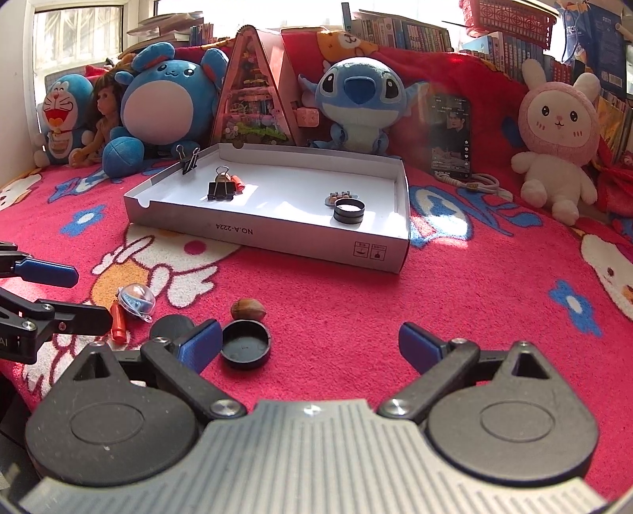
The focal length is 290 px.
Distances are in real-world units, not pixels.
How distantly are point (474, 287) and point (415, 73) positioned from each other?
0.42m

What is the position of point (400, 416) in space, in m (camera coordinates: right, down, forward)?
(0.018, 0.035, 0.053)

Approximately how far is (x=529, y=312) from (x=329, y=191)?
269 millimetres

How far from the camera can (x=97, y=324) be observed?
0.14 metres

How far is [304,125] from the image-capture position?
18.64 inches

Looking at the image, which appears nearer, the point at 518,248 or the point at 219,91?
the point at 518,248

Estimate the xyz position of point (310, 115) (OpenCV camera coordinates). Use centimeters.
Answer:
(-0.5, -23.3, 46.4)

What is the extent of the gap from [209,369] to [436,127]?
50.4 centimetres

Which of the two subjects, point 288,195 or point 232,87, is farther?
point 232,87

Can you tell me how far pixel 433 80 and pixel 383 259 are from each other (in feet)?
1.35

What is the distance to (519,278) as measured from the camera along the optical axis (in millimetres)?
238

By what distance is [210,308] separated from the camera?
203mm

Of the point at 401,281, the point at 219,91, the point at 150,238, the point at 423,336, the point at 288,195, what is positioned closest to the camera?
the point at 423,336

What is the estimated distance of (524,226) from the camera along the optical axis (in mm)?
320

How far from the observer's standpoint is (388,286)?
230 millimetres

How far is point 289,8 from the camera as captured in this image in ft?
1.97

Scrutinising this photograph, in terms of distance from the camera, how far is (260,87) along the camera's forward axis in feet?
1.45
